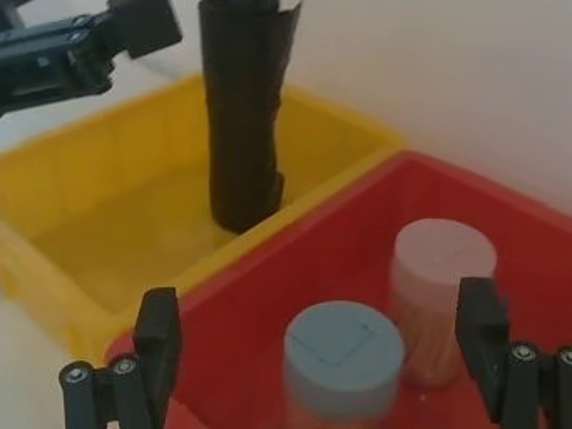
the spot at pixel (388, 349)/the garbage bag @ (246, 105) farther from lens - The garbage bag @ (246, 105)
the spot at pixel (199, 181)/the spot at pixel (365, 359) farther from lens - The spot at pixel (199, 181)
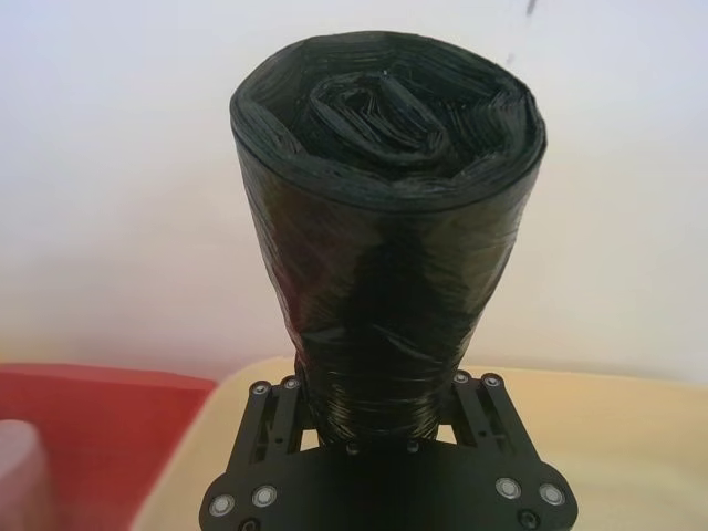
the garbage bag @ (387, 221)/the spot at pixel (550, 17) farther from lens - The spot at pixel (550, 17)
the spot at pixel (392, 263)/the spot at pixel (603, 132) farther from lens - The spot at pixel (603, 132)
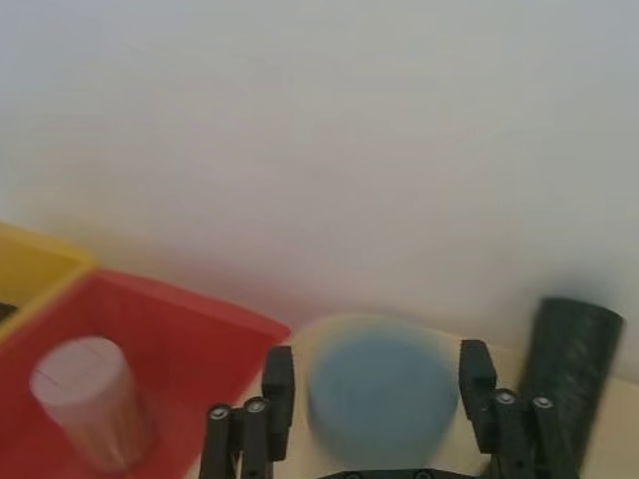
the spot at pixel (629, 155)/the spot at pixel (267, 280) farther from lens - The spot at pixel (267, 280)
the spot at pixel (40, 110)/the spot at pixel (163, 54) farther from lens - The spot at pixel (40, 110)
